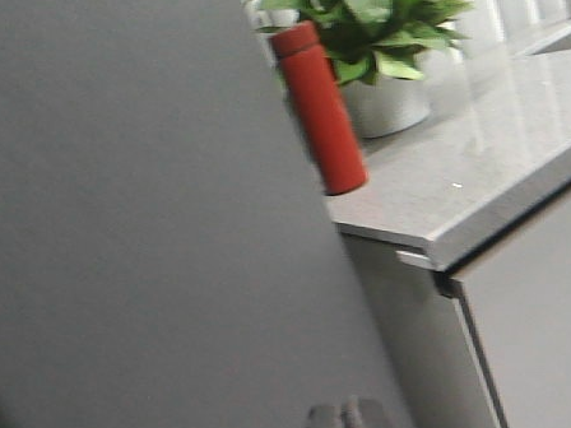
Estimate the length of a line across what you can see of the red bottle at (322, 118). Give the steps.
Physical size ≈ 23.9 cm
Edge pixels: (290, 29), (349, 191)
Size in the image = √((349 - 290)² + (191 - 29)²) = 172 px
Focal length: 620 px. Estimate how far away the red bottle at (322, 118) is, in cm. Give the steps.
Distance = focal length · physical size / size in the image = 620 · 23.9 / 172 = 86.2 cm
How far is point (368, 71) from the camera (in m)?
1.002
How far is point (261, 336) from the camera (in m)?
0.533
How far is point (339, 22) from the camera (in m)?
0.981
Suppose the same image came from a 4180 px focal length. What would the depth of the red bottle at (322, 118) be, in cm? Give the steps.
Distance = focal length · physical size / size in the image = 4180 · 23.9 / 172 = 580.8 cm
